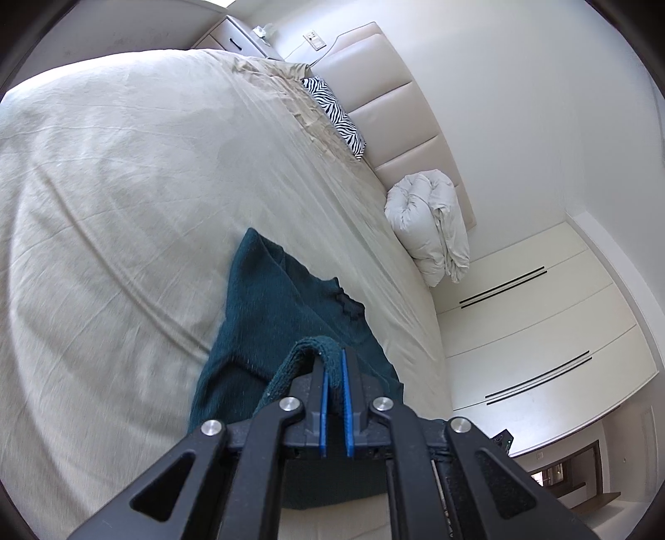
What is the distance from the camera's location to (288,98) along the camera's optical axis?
73.6 centimetres

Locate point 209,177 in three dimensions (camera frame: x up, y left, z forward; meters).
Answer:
(0.138, 0.156, 0.275)

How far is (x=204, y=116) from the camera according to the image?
296 mm

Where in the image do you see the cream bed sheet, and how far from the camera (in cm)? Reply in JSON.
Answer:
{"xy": [125, 187], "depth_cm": 16.3}

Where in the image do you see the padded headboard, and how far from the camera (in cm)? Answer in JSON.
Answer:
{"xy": [390, 96], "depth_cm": 134.2}

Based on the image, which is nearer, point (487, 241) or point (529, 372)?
point (529, 372)

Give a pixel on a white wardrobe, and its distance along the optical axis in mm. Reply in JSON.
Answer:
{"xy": [540, 332], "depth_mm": 1647}

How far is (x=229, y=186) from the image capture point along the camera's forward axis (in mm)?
307

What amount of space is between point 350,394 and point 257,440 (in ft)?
0.126

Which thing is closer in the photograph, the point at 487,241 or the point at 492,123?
the point at 492,123

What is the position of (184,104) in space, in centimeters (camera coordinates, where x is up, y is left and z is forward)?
(27.2, 22.2, 26.0)

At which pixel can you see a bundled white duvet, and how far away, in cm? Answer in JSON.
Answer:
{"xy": [432, 224], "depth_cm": 134.9}

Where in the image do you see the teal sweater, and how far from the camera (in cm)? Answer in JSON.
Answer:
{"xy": [270, 308], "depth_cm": 27.9}

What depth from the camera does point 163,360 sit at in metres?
0.160

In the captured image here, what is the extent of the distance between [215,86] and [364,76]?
1523mm

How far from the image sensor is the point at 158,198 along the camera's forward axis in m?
0.198

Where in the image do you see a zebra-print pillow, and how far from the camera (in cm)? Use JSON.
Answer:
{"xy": [333, 112], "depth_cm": 125.9}

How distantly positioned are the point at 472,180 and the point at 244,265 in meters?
2.221

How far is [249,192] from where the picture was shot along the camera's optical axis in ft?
1.130

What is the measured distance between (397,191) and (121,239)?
170.6cm

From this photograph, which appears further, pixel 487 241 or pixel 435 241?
pixel 487 241

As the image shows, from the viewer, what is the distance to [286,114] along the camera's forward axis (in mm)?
642

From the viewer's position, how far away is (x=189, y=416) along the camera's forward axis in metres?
0.158
